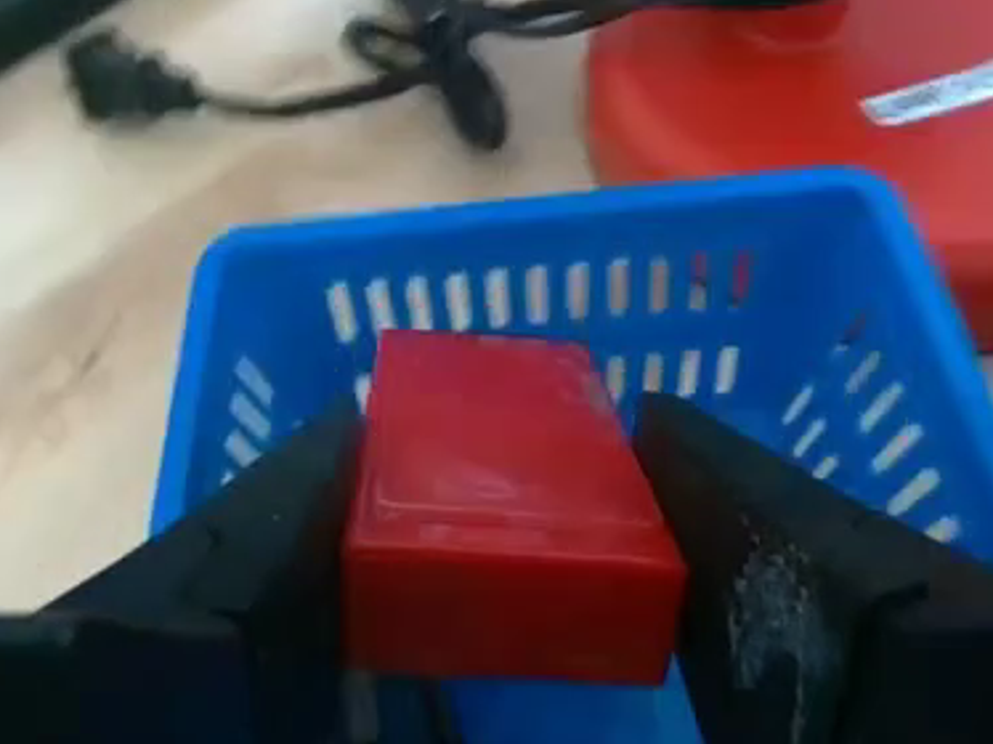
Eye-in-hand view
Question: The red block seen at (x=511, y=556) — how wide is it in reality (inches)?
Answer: Roughly 1.2 inches.

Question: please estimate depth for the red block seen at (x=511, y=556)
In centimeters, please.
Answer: Roughly 7.9 centimeters.

